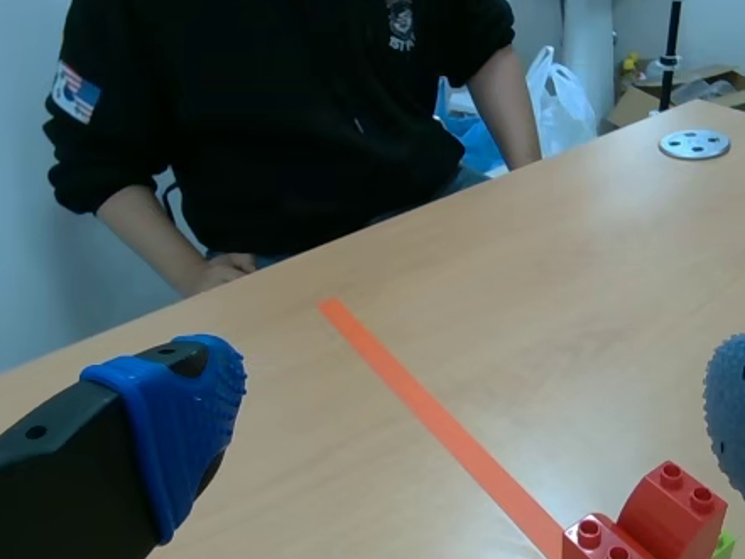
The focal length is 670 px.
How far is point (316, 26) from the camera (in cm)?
77.4
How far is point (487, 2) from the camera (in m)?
0.906
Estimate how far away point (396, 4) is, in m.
0.815
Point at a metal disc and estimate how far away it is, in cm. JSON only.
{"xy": [693, 146], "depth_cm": 74.6}
